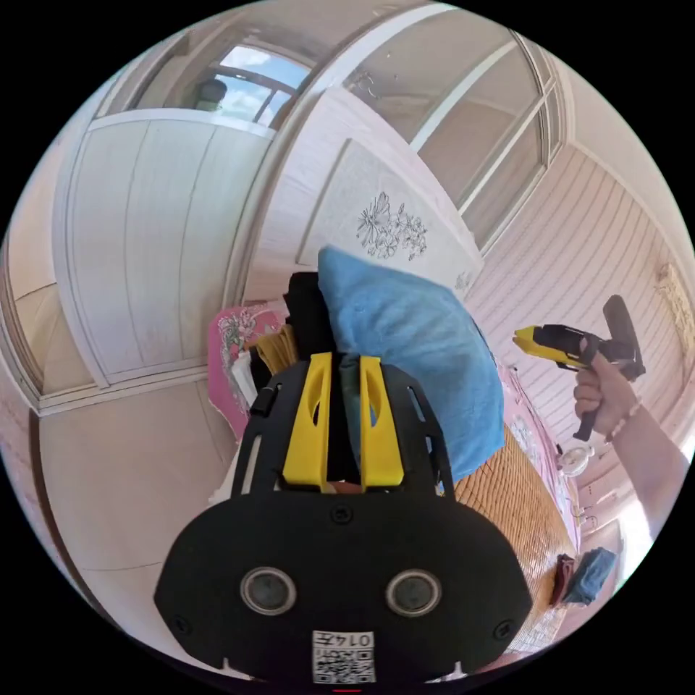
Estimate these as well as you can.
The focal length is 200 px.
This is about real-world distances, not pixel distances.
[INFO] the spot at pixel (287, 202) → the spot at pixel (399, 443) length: 57 cm
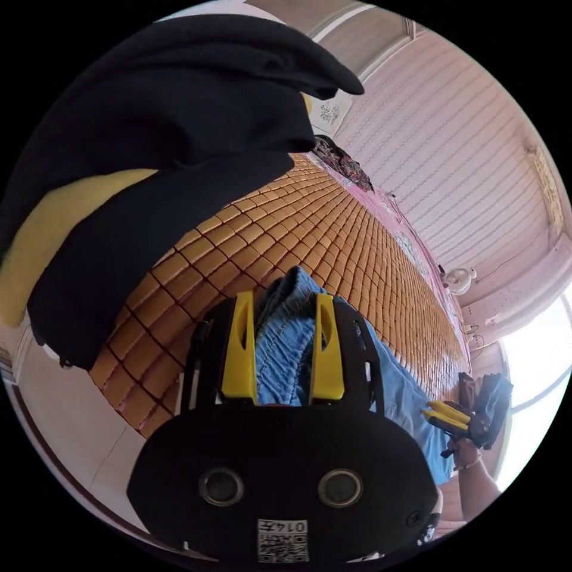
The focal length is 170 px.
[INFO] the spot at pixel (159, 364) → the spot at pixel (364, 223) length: 70 cm
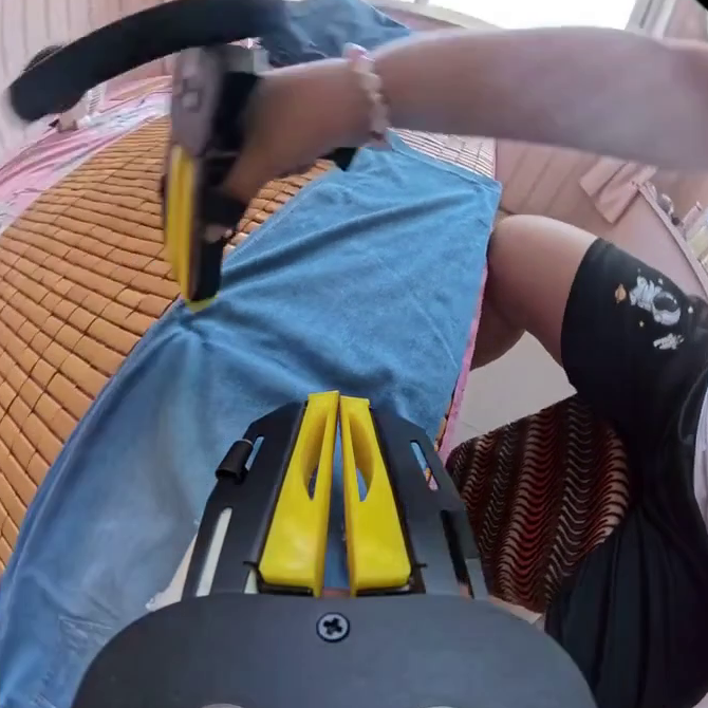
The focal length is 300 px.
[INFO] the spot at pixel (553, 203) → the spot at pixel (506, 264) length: 161 cm
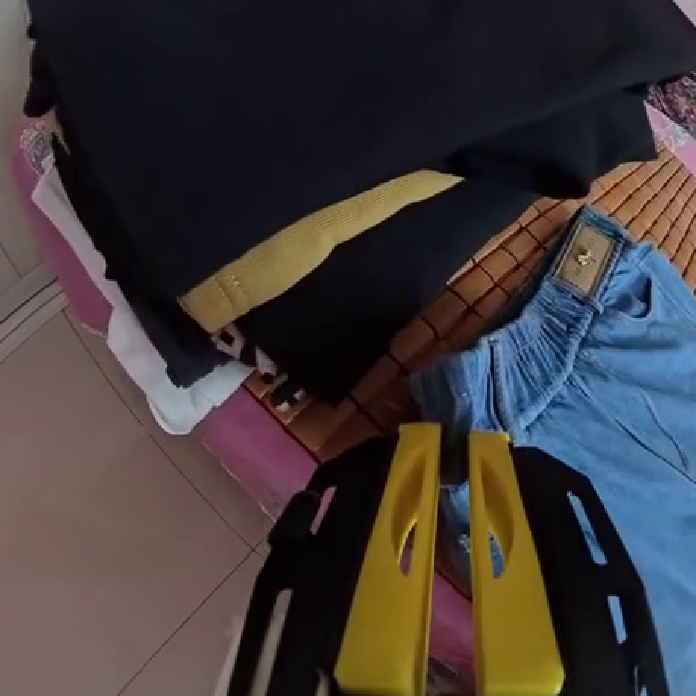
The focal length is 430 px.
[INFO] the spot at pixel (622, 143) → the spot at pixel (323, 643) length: 27 cm
